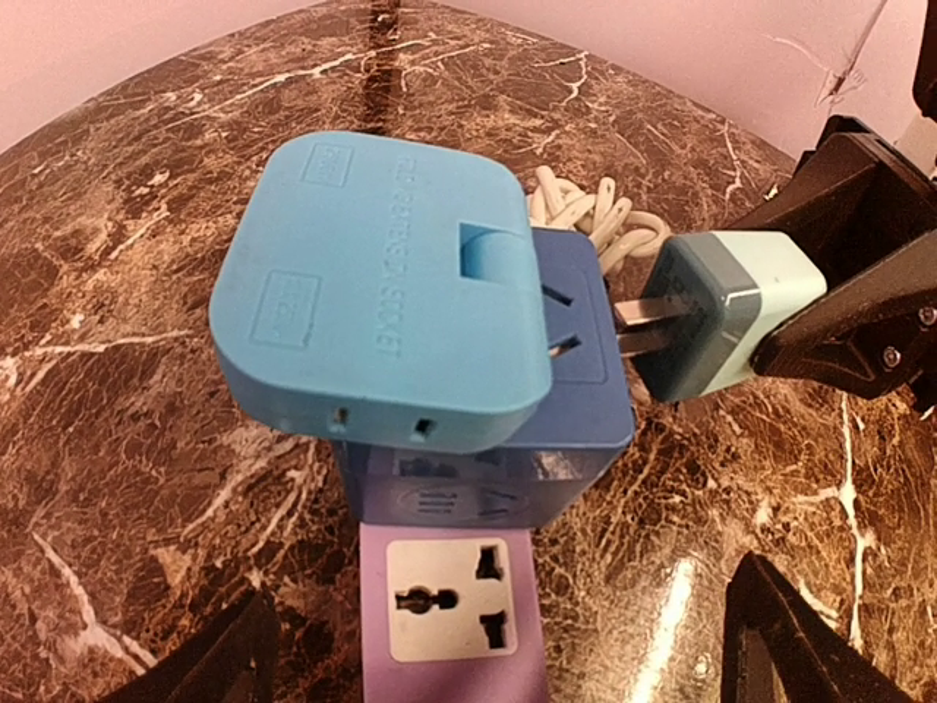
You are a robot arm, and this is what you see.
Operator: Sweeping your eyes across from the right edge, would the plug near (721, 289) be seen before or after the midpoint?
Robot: Before.
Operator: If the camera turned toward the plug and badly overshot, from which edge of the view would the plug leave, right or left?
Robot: Left.
